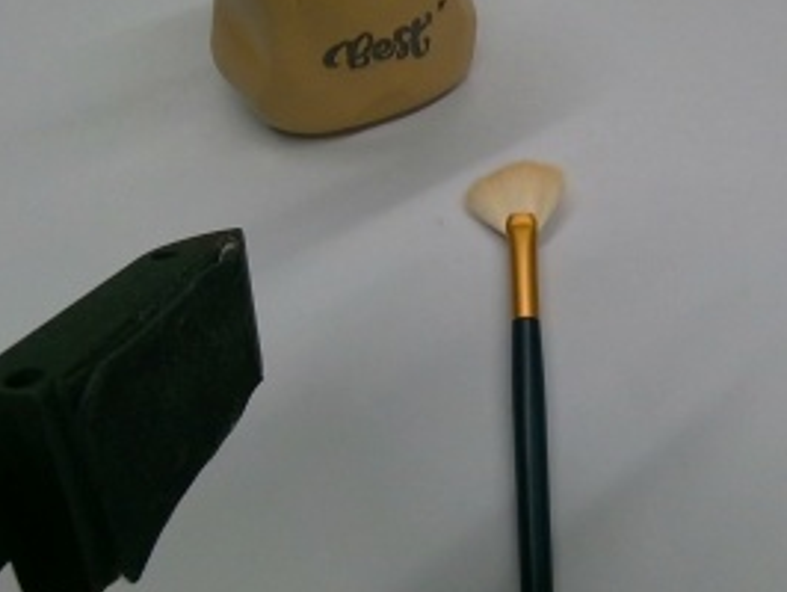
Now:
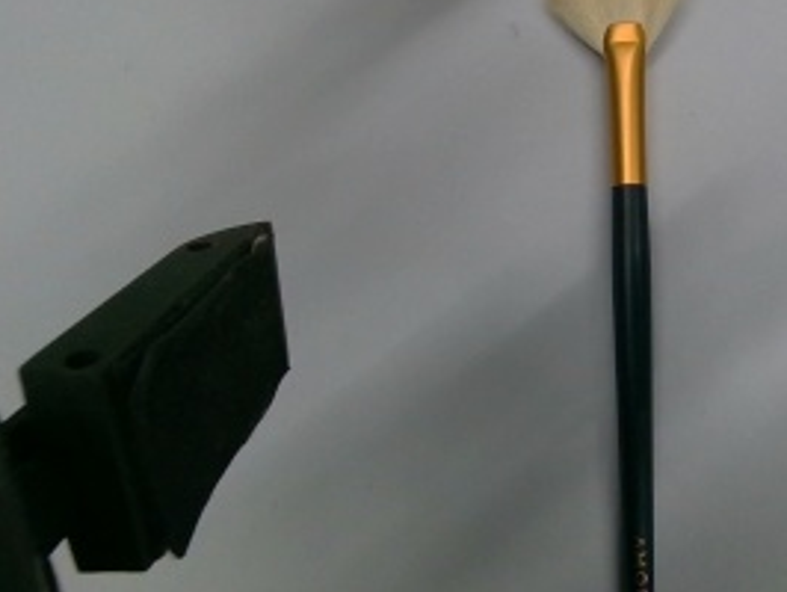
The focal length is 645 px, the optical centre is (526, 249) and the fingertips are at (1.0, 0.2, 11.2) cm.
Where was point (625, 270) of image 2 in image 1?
[524, 373]
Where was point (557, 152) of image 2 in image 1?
[468, 298]
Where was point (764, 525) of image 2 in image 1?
out of view
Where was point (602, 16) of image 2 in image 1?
[504, 209]
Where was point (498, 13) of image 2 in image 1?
[428, 210]
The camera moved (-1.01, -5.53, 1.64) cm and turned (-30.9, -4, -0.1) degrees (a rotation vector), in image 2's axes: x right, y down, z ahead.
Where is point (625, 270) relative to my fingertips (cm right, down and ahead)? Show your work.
Same point in image 1: (524, 373)
Lens distortion: small
Without the rotation = (524, 373) rotated by (30.9, 4, 0.1) degrees = (571, 14)
Shift in y = 14 - 270 = -256 px
Pixels from centre = 14 - 249 = -235 px
Depth = (focal length * move down - pixels from centre * move ahead) / shift = (645 * (-5.53) - (-235) * 1.64) / (-256) = (-3566.85 - (-385.4)) / (-256) = -3181.45 / (-256) = 12.4 cm
Right of the camera = (x - centre x) * depth / focal length = (625 - 526) * 12.4 / 645 = 1.9 cm
Down from the camera = (y - centre y) * depth / focal length = (270 - 249) * 12.4 / 645 = 0.4 cm
From the fingertips = (right, down, depth) - fingertips = (1.9, 0.4, 12.4) - (1.0, 0.2, 11.2) = (0.9, 0.2, 1.2) cm
Between the fingers? maybe
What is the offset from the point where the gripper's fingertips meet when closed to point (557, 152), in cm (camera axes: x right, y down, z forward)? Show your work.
Same point in image 1: (468, 298)
Lens distortion: small
Without the rotation = (468, 298) rotated by (30.9, 4, 0.1) degrees = (511, -73)
Shift in y = -73 - 152 = -225 px
Pixels from centre = -73 - 249 = -322 px
Depth = (focal length * move down - pixels from centre * move ahead) / shift = (645 * (-5.53) - (-322) * 1.64) / (-225) = (-3566.85 - (-528.08)) / (-225) = -3038.77 / (-225) = 13.5 cm
Right of the camera = (x - centre x) * depth / focal length = (557 - 526) * 13.5 / 645 = 0.6 cm
Down from the camera = (y - centre y) * depth / focal length = (152 - 249) * 13.5 / 645 = -2.0 cm
From the fingertips = (right, down, depth) - fingertips = (0.6, -2.0, 13.5) - (1.0, 0.2, 11.2) = (-0.4, -2.2, 2.3) cm
Between the fingers? no
